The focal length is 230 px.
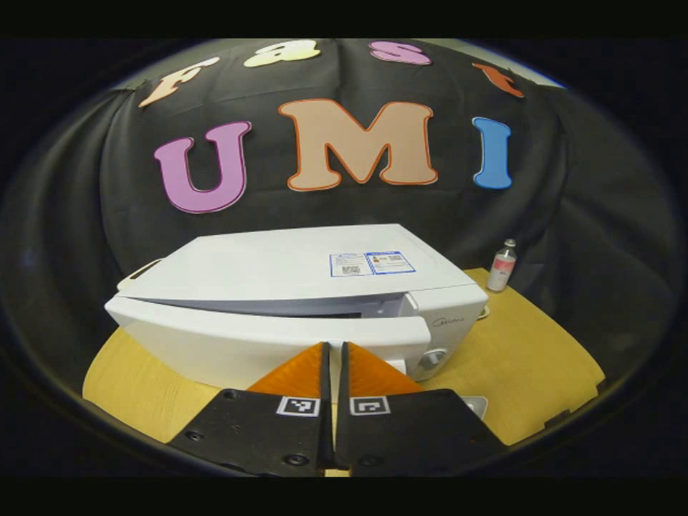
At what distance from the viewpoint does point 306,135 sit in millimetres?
427

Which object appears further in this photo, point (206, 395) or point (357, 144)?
point (357, 144)

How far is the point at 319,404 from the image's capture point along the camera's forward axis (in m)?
0.069

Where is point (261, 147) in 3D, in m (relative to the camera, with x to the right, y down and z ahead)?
(-0.183, -0.282, 0.432)

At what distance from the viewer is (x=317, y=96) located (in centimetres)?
38.0

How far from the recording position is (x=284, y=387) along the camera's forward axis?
86 millimetres

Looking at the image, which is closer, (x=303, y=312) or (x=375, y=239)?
(x=303, y=312)

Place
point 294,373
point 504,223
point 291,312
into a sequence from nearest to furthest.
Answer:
point 294,373, point 291,312, point 504,223

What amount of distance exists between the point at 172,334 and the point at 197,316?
3.9cm

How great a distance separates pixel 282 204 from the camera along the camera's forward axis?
50.2cm

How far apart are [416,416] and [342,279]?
159 mm

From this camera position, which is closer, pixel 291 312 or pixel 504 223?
pixel 291 312

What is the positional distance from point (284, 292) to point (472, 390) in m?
0.348

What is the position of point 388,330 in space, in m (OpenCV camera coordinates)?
(0.031, 0.057, 0.148)

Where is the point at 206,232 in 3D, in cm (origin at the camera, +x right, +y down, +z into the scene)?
(-36.0, -7.8, 52.1)

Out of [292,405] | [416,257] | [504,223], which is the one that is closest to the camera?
[292,405]

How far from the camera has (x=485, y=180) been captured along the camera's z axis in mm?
484

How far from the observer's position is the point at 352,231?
340mm

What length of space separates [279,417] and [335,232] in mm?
298

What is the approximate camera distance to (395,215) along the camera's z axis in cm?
52.8

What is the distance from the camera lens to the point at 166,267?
0.783ft

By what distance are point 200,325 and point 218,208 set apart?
448 millimetres

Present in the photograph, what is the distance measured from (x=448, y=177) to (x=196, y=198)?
2.090ft
